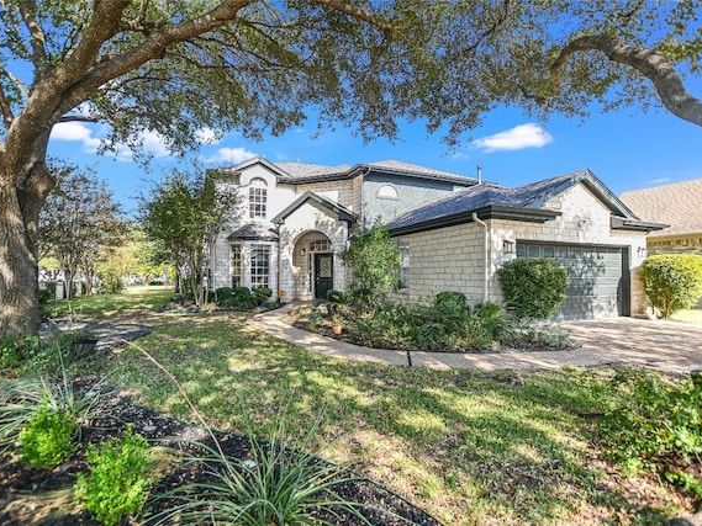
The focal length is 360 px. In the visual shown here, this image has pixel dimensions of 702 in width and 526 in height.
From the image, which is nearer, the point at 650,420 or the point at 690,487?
the point at 690,487

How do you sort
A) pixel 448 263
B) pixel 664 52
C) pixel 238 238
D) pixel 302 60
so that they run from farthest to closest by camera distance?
pixel 238 238, pixel 448 263, pixel 302 60, pixel 664 52

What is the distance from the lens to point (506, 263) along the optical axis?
986 centimetres

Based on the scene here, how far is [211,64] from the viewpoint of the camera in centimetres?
864

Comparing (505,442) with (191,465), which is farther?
(505,442)

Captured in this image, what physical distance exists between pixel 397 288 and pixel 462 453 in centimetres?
935

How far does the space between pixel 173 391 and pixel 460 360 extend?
466cm

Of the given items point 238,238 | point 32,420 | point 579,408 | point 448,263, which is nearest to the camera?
point 32,420

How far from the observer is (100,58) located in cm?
596

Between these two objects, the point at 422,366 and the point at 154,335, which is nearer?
the point at 422,366

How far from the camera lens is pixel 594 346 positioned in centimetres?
767

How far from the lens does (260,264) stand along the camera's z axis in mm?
17111

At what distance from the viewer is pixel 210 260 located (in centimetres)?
1582

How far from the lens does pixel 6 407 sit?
2.74 meters

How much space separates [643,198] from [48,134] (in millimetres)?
24426

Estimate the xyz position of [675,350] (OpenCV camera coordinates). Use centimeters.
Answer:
(633, 172, 728)

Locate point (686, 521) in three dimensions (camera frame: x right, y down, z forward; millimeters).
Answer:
(2112, 1637, 2351)

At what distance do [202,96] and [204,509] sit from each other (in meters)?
9.54

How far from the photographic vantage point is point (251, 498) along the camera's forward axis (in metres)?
2.09

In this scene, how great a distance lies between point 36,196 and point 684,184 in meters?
25.5

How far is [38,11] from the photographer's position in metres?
7.37

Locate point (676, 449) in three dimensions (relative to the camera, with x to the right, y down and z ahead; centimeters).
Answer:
(244, 140, 279)

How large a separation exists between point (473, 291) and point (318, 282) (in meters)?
8.70
